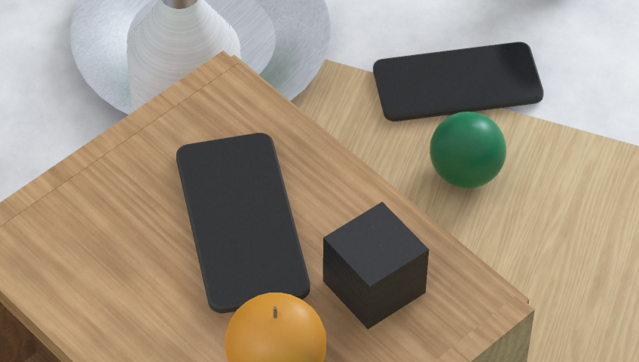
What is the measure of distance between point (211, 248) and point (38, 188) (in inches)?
5.32

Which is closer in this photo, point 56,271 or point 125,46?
point 56,271

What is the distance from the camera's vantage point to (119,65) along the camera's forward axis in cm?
194.0

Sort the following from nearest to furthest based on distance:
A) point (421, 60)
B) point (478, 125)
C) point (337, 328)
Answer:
point (337, 328) → point (478, 125) → point (421, 60)

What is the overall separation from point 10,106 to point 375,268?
63.1 cm

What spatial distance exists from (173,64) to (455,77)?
1.291 ft

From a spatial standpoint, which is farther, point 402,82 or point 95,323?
point 402,82

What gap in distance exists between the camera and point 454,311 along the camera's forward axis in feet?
4.686

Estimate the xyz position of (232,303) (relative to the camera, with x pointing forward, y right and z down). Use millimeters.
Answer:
(1421, -58, 81)

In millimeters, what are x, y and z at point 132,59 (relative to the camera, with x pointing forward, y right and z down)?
(1641, -144, -94)

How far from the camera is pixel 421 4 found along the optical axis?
200.1cm

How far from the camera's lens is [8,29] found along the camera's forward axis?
1.979m

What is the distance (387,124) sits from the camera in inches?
75.21

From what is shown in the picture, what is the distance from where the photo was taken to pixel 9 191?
186.2 centimetres

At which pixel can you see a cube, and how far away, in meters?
(374, 265), 1.390 meters

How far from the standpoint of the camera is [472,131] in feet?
5.974

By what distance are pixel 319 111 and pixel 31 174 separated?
10.38 inches

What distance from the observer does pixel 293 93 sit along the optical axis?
6.261ft
